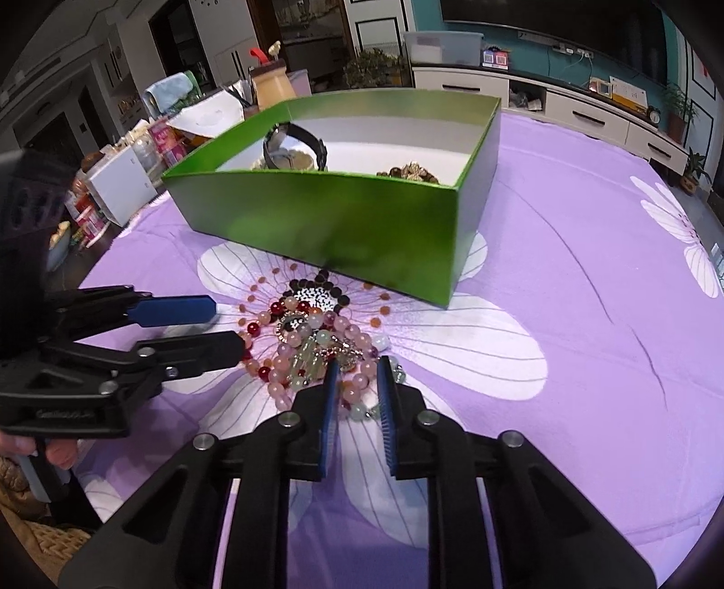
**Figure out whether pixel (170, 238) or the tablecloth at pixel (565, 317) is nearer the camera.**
The tablecloth at pixel (565, 317)

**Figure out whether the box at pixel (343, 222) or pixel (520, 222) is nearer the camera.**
The box at pixel (343, 222)

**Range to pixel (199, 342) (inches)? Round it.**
4 inches

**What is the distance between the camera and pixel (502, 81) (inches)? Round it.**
43 inches

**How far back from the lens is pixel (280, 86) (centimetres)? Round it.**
35 centimetres

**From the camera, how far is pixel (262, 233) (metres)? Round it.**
0.19 metres

